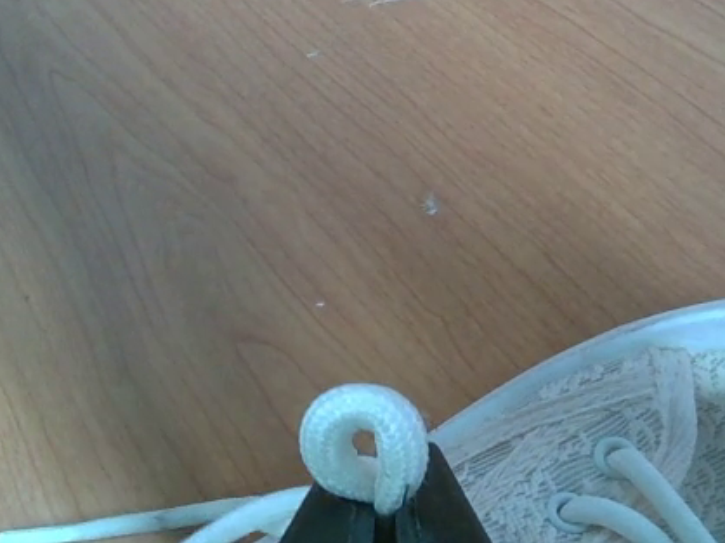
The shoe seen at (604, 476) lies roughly 6 centimetres from the fingertips.
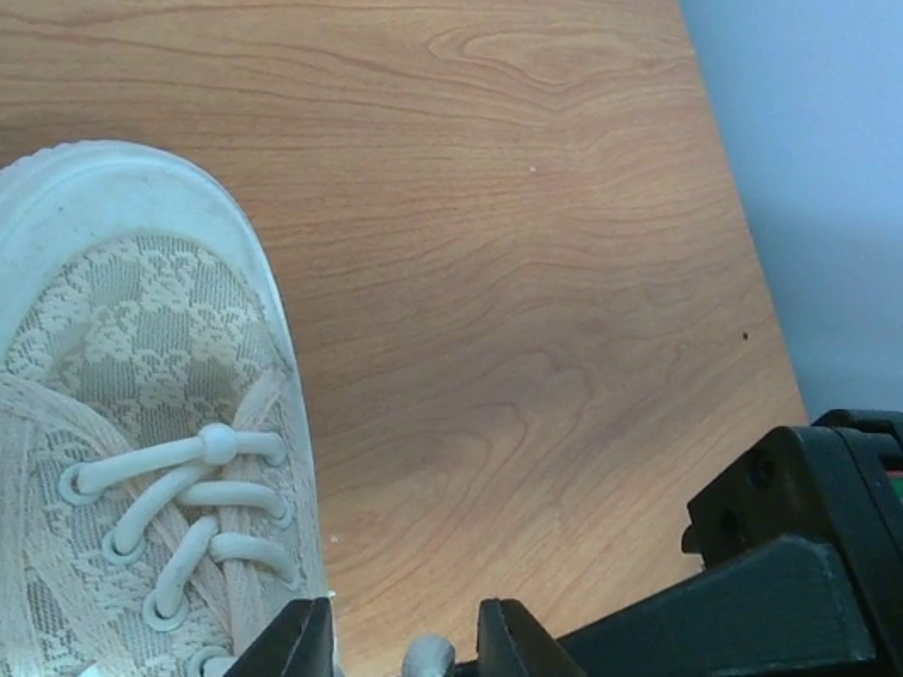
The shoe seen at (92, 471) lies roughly 8 centimetres from the fingertips.
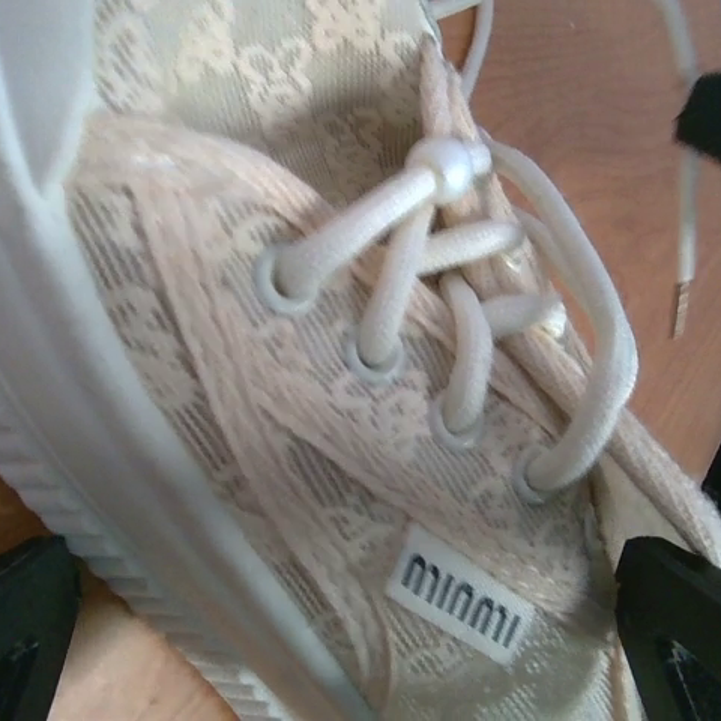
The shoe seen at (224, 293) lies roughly 5 centimetres from the fingertips.
